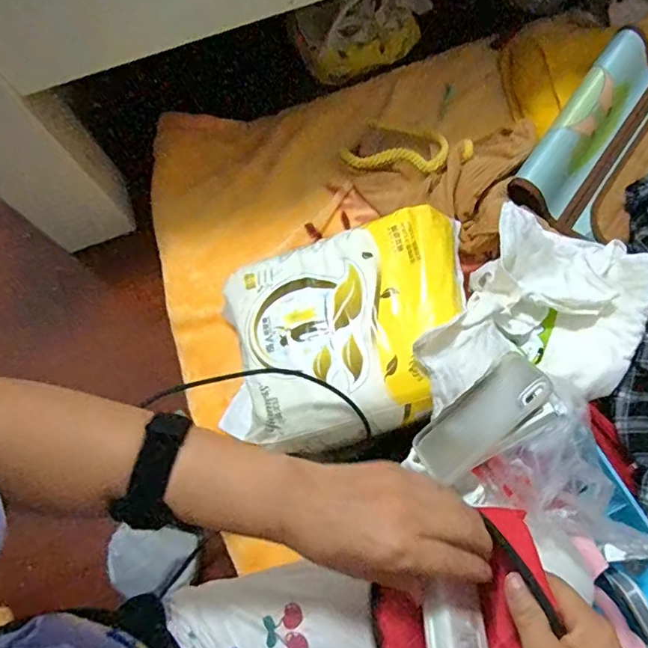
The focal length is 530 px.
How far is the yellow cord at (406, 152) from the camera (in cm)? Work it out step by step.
Endpoints: (341, 150), (472, 157)
Physical size ~ 20.5 cm
Size in pixels = sqrt((472 - 341)**2 + (157 - 150)**2) = 131 px
Depth = focal length * physical size / size in pixels = 530 * 20.5 / 131 = 82.9 cm
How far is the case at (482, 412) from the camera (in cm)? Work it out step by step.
Endpoints: (425, 472), (538, 369)
Physical size ~ 16.1 cm
Size in pixels = sqrt((538 - 425)**2 + (472 - 369)**2) = 153 px
Depth = focal length * physical size / size in pixels = 530 * 16.1 / 153 = 55.8 cm
